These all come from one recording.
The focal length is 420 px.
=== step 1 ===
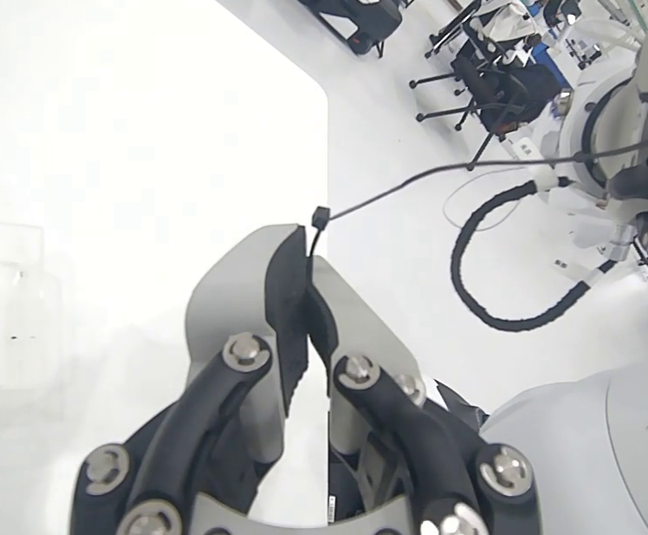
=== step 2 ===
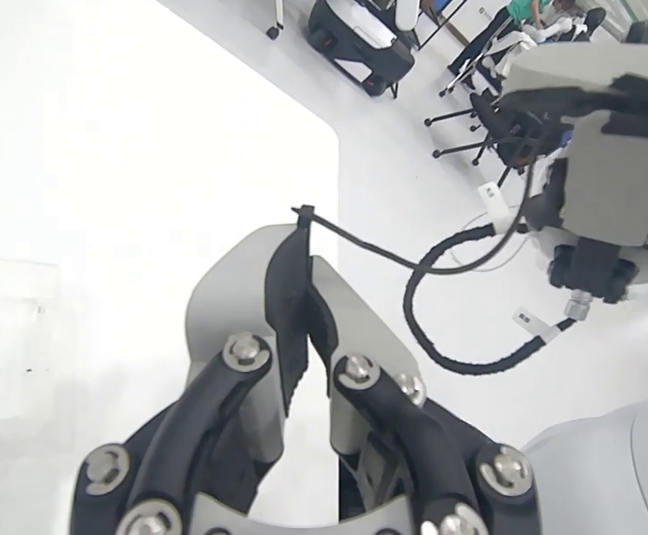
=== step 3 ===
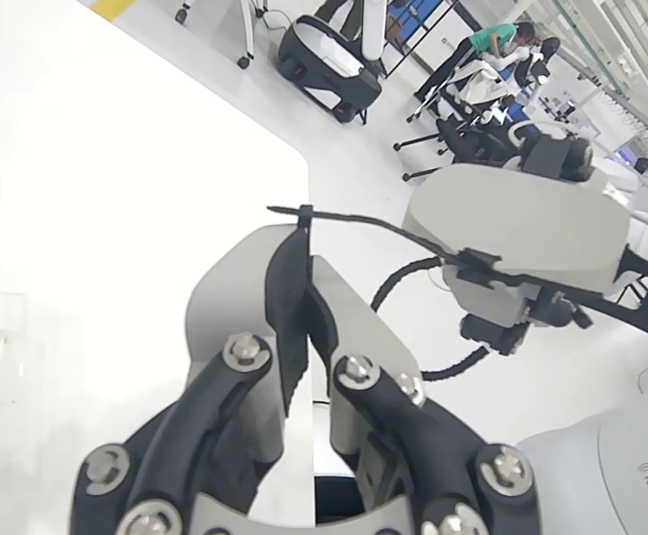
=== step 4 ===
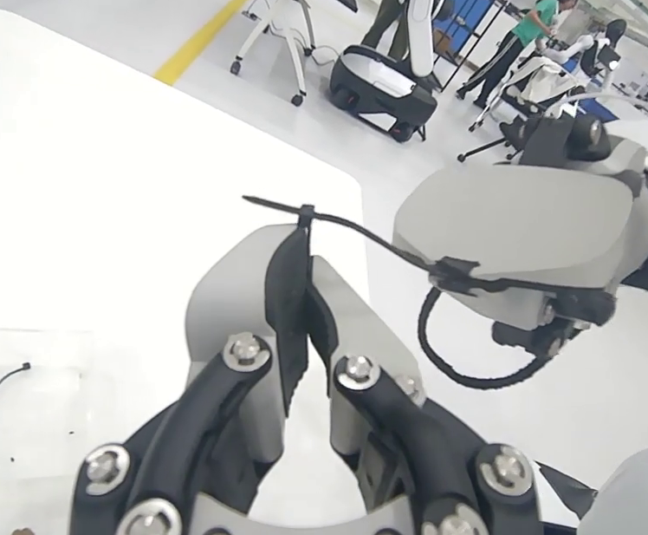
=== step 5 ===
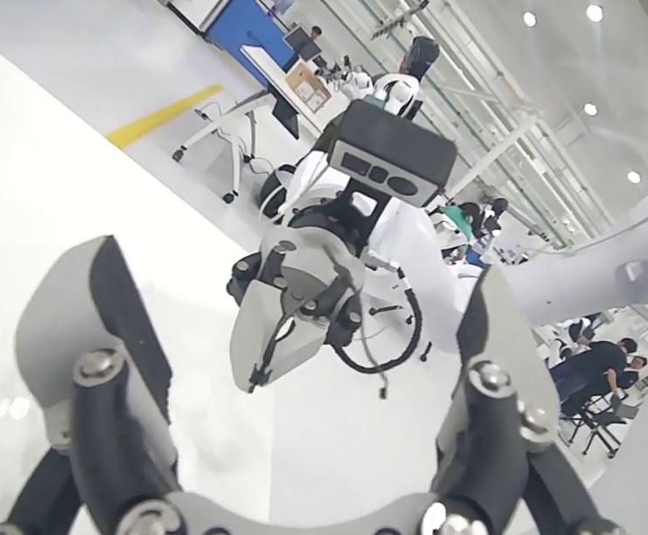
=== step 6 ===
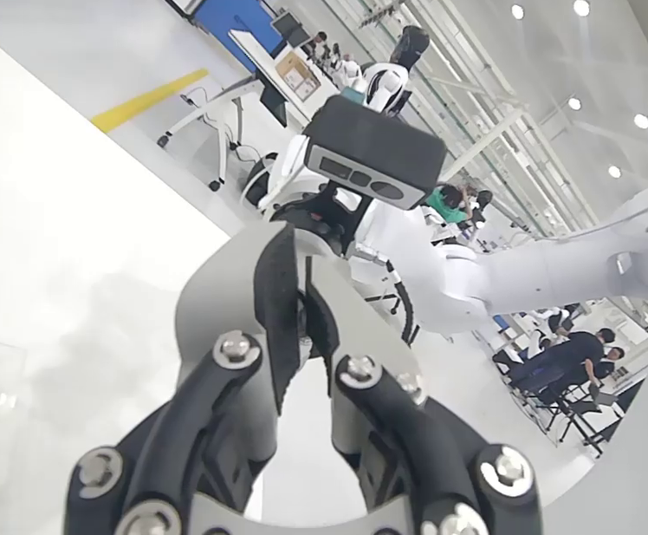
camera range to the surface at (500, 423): 3.89 metres
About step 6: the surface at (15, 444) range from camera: 0.27 metres
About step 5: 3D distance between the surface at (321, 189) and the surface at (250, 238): 2.30 metres
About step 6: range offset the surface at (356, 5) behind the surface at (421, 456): 5.25 metres
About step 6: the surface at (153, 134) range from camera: 2.50 metres
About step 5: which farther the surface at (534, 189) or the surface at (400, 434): The surface at (534, 189)
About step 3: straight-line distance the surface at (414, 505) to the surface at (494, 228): 0.08 metres
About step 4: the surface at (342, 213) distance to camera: 0.61 metres
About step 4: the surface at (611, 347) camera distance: 2.39 metres
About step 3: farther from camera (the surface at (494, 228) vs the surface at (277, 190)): The surface at (277, 190)
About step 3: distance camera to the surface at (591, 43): 5.23 metres
